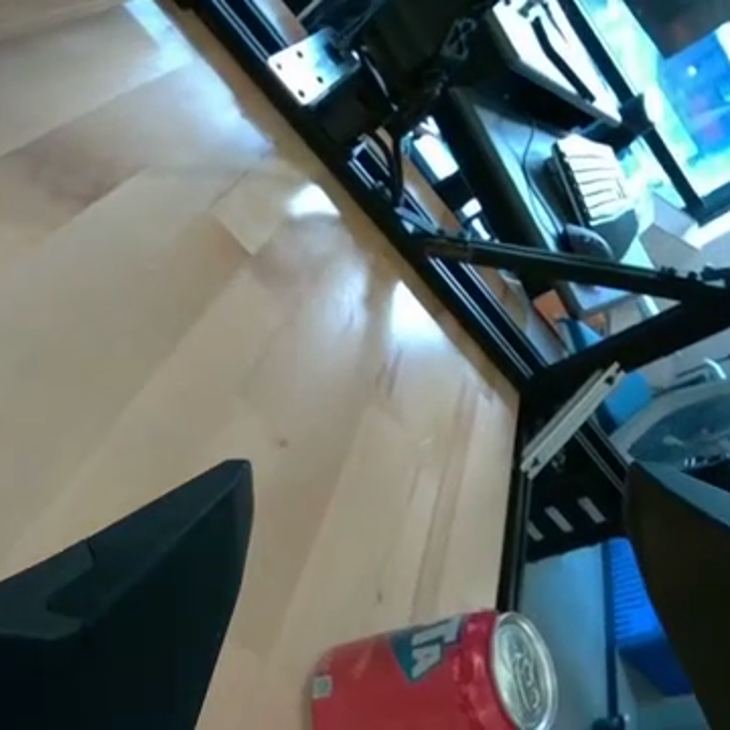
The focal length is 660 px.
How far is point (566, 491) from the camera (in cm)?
80.2
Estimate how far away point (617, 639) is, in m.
2.471
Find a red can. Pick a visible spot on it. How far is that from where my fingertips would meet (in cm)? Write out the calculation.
Where the fingertips would meet: pixel (437, 486), depth ≈ 11.0 cm
Red can: pixel (430, 670), depth ≈ 30.8 cm
Ahead = object depth − fingertip depth = 30.8 − 11.0 = 19.8 cm
Right of the fingertips ≈ 1.5 cm
Down from the fingertips ≈ 12.2 cm
Total distance = √(ahead² + right² + down²) = √(19.8² + 1.5² + 12.2²) = 23.3 cm
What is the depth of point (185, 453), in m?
0.368
